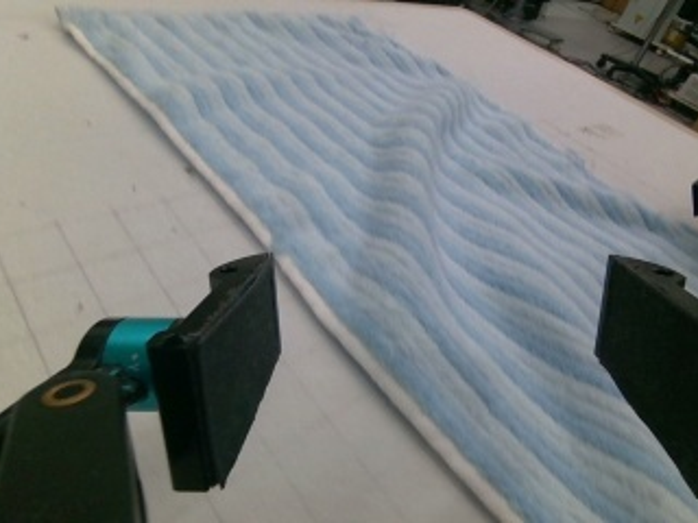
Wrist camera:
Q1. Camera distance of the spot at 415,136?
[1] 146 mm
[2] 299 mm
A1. 2

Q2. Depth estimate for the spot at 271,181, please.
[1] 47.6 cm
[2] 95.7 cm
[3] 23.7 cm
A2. 3

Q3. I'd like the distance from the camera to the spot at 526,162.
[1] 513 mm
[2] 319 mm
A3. 2

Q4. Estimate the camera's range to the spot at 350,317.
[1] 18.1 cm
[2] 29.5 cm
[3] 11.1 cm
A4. 1

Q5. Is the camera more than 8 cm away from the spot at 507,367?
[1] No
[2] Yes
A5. 2

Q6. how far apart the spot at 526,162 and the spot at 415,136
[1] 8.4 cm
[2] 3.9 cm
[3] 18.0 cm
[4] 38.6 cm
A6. 1

